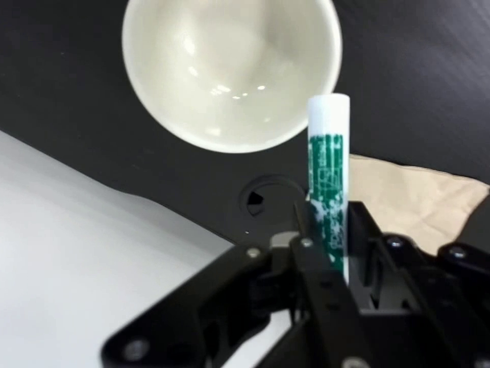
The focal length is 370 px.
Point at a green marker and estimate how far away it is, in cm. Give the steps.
Location: (328, 106)
Edge pixels: (309, 187), (347, 187)
Size in pixels = 347 - 309 = 38 px
Real size: about 1.7 cm
Distance = focal length * real size / size in pixels = 370 * 1.7 / 38 = 16.6 cm
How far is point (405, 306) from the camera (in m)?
0.098
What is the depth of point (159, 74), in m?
0.253
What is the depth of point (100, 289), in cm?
51.3
